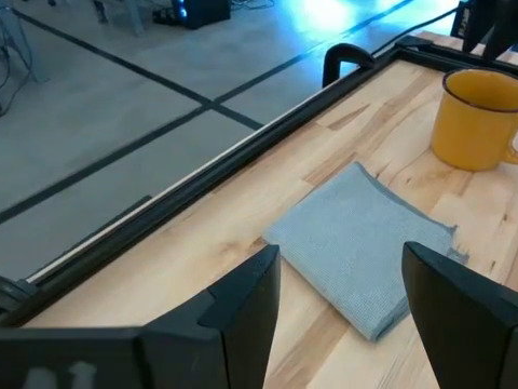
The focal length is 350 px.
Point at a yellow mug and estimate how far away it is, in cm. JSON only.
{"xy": [492, 96], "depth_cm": 46.4}
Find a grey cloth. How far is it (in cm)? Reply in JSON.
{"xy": [341, 233], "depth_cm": 36.3}
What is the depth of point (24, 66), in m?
2.706
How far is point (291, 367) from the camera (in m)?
0.286
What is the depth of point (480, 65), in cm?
68.0
